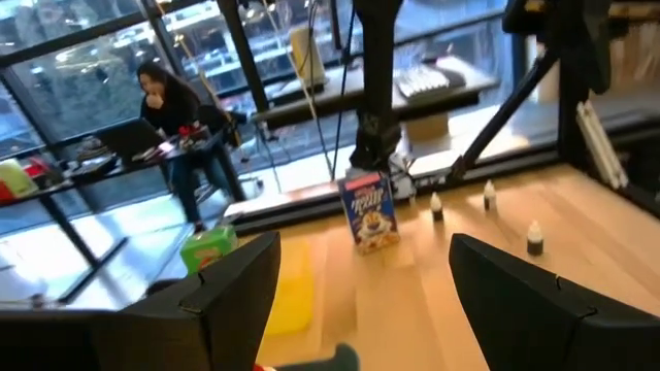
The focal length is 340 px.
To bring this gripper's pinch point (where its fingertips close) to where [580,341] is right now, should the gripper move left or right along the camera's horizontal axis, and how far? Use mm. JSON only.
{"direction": "right", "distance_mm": 33}

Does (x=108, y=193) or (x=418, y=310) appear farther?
(x=108, y=193)

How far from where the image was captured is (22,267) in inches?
118.93

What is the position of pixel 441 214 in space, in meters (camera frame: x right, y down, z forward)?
(0.188, 0.045, 0.577)

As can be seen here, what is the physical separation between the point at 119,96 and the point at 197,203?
157.7 centimetres

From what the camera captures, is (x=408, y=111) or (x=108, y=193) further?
(x=108, y=193)

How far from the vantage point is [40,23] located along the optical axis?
302.9cm

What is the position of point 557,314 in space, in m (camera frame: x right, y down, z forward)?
(0.042, 0.024, 0.062)

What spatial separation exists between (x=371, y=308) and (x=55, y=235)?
4273mm

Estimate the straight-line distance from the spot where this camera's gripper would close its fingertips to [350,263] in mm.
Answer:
446

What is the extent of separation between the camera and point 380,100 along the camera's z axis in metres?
0.56

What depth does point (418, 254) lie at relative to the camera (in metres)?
0.52

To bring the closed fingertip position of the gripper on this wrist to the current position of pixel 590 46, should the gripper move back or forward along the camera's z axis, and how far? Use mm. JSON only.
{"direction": "forward", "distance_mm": 141}

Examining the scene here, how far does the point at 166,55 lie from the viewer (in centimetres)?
313.1

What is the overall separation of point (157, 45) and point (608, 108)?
13.096ft

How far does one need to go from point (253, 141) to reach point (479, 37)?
2.43 metres

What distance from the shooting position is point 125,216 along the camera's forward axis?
356.7 centimetres

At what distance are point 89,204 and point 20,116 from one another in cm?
106.8

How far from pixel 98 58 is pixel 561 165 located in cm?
390.4

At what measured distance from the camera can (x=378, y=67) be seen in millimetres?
522

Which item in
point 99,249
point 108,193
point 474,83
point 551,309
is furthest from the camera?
point 108,193

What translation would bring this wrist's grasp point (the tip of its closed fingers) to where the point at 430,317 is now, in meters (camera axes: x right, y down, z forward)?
(0.110, 0.140, 0.300)

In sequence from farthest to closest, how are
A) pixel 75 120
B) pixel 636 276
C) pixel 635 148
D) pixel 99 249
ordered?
pixel 75 120 → pixel 99 249 → pixel 635 148 → pixel 636 276

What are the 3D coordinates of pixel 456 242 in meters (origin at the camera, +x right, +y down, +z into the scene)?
(0.038, 0.017, 0.102)

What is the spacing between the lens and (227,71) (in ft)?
10.56

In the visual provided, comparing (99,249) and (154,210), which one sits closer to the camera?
(99,249)

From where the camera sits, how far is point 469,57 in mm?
3319
